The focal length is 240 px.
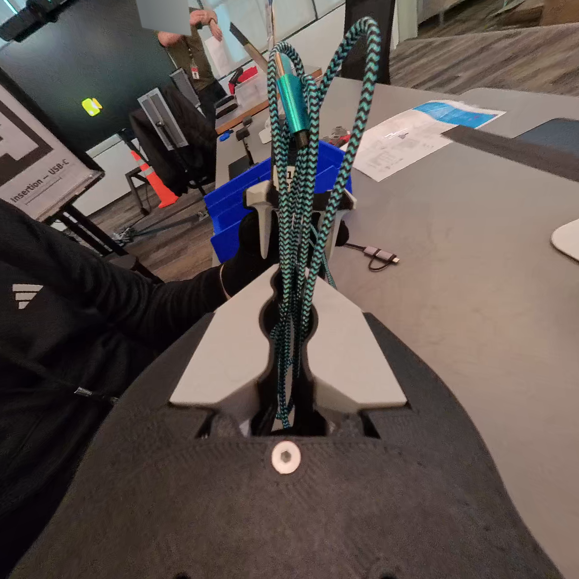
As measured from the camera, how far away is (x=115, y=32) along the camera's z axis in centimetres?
245.9

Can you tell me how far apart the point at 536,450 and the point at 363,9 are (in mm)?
1863

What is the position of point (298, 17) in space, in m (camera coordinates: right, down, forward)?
(0.141, -4.175, 3.731)

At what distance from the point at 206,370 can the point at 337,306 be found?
0.054 meters

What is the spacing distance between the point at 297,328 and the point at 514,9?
4.409 m

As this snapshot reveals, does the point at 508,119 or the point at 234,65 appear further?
the point at 234,65

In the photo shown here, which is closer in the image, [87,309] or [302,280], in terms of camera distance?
[302,280]

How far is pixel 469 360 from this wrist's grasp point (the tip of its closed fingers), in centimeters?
22.3

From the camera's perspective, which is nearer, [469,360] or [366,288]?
[469,360]

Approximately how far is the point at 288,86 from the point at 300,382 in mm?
129

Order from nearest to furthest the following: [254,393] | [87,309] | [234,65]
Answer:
[254,393], [87,309], [234,65]

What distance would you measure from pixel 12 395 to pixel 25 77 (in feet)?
13.449

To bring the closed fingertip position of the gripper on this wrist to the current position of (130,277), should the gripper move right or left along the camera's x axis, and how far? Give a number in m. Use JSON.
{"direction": "left", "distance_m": 0.282}

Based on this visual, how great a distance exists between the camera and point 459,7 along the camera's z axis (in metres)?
3.705

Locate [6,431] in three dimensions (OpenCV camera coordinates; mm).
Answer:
(-268, 135, 230)

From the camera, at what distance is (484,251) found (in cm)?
31.5

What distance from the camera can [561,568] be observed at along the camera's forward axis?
6.11 inches

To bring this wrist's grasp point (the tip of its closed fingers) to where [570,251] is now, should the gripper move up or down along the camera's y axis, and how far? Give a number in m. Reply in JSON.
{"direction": "up", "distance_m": 0.028}

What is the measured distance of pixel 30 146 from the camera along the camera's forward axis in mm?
557

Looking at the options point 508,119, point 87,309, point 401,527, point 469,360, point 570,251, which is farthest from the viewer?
point 508,119

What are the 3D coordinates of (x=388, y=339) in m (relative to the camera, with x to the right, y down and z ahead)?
(0.034, 0.017, 0.083)

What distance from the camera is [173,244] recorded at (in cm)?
251.3

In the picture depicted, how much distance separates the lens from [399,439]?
5.6 cm

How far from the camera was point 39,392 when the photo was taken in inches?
10.34

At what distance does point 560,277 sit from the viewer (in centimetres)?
26.1

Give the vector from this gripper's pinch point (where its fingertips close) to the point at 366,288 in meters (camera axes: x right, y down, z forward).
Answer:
(0.111, 0.014, 0.199)

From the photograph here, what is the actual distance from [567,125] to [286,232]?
592 mm
